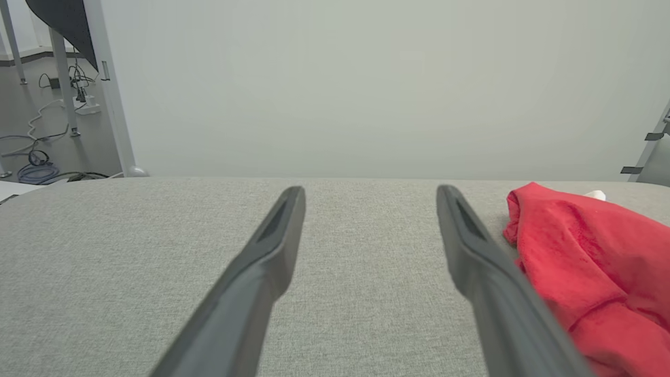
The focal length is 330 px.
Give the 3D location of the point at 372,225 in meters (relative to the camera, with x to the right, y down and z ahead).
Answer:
(0.041, 0.040, 0.365)

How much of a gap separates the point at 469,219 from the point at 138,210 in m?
0.382

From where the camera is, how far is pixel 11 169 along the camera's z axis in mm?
1140

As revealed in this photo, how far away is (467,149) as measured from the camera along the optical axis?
2.344 feet

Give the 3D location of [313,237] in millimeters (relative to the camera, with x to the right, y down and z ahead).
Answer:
(-21, 49, 341)

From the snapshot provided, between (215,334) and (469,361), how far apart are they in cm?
22.9

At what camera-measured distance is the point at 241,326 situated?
0.223ft

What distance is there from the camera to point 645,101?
675 millimetres

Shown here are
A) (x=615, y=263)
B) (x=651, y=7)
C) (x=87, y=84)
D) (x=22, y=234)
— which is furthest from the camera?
(x=87, y=84)

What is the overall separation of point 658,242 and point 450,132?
49.3 centimetres

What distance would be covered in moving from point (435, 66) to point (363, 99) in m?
0.154

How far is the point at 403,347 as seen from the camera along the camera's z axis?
24.2 centimetres

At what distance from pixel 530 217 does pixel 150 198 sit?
1.334ft

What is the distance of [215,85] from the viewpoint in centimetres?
62.2

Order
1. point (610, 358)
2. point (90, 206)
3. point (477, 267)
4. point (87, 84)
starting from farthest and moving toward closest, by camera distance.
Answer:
point (87, 84) → point (90, 206) → point (610, 358) → point (477, 267)

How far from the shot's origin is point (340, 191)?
1.430 feet

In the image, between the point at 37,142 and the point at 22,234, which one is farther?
the point at 37,142

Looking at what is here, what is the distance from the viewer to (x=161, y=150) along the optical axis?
69.1 cm

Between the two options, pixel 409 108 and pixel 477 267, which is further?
pixel 409 108

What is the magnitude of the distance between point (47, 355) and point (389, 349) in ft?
0.764

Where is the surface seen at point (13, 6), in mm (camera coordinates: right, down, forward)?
(-2074, -1171, 2088)

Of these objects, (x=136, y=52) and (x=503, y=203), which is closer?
(x=503, y=203)

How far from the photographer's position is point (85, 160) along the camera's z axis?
1248mm
